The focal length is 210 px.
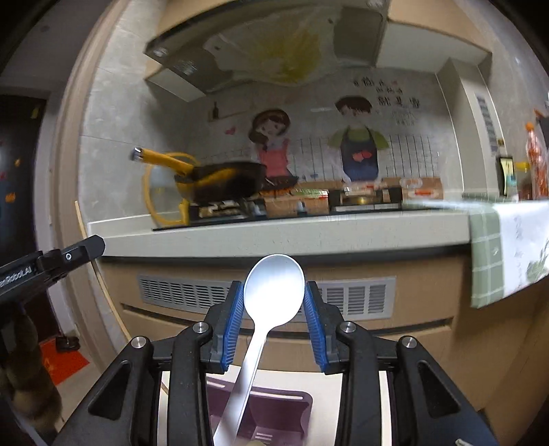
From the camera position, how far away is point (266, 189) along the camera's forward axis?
930 mm

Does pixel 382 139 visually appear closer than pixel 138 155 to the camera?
No

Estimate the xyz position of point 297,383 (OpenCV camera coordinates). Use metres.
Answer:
(0.050, 0.306, 0.347)

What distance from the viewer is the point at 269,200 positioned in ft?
2.963

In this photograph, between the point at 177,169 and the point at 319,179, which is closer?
the point at 177,169

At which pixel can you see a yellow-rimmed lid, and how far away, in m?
(161,192), 0.774 m

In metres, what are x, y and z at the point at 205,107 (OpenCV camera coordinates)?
(-0.360, -0.660, 0.942)

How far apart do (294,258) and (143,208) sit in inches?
26.29

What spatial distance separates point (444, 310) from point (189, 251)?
0.511m

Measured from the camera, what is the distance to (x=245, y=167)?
0.574m

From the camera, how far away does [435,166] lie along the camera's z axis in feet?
2.327

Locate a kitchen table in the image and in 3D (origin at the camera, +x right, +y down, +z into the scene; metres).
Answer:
[275,233], at (0.003, 0.003, 0.330)

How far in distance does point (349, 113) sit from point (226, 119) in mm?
583

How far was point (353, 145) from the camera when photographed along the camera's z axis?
31.63 inches

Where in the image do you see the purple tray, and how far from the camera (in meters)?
(292,405), 0.215 meters

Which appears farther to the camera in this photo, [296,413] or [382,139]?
[382,139]

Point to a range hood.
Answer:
(267, 44)

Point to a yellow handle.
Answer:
[164,161]

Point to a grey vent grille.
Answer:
(221, 293)

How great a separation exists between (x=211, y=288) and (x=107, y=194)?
1.702ft

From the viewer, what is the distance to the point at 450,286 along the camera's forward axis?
282 millimetres

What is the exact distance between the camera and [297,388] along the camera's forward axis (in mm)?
332

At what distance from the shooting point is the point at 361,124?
777mm
